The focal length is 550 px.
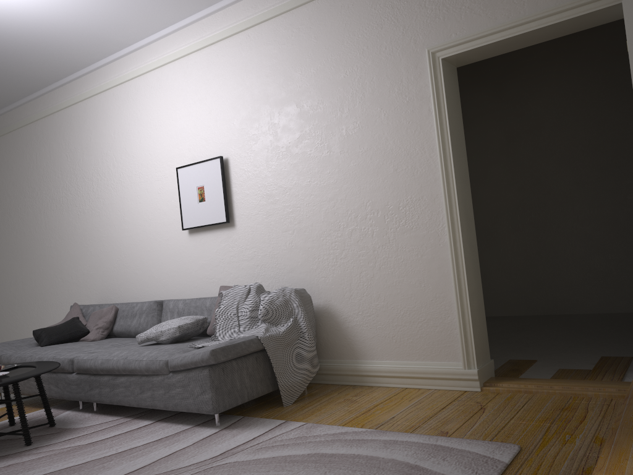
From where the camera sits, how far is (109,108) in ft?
18.4

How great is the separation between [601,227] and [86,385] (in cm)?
541

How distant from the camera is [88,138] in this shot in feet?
19.1

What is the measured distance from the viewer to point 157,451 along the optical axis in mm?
3006

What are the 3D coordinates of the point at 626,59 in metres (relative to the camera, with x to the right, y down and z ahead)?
(3.14, -1.94, 5.97)

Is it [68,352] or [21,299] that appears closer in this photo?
[68,352]

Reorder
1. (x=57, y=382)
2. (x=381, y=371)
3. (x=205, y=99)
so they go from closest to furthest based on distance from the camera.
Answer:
(x=381, y=371), (x=57, y=382), (x=205, y=99)

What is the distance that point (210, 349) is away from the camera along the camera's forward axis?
3.28 m

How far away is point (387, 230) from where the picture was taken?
387 cm

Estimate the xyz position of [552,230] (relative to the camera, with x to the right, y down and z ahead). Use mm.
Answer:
(2525, -91, 6465)

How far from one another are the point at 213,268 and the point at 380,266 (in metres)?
1.69

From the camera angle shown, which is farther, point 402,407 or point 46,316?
point 46,316

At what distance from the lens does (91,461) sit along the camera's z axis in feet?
9.68

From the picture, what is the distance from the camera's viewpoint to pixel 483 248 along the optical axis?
22.8 feet

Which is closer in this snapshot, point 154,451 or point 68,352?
point 154,451

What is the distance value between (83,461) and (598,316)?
5236 millimetres

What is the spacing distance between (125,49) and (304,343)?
3501mm

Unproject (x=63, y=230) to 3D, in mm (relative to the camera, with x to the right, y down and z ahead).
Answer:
(-3097, -87, 6167)

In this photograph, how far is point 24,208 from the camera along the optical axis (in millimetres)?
6621

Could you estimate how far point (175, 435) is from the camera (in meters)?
3.27

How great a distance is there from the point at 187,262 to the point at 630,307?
475cm

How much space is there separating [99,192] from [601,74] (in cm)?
562

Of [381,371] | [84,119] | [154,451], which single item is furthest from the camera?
[84,119]
